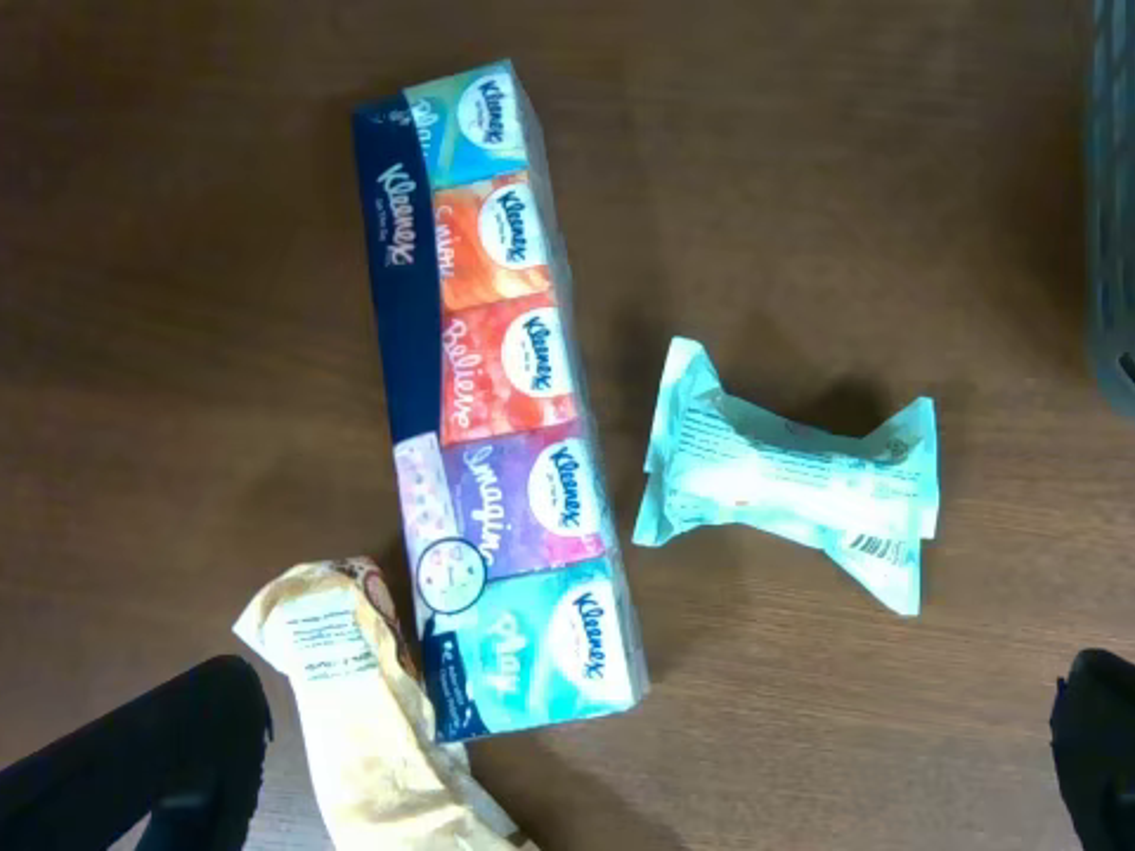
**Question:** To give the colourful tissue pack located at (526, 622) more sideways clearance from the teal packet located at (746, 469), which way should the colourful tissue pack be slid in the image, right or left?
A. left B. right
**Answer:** A.

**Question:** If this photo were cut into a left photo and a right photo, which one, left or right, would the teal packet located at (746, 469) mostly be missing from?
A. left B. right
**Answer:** A.

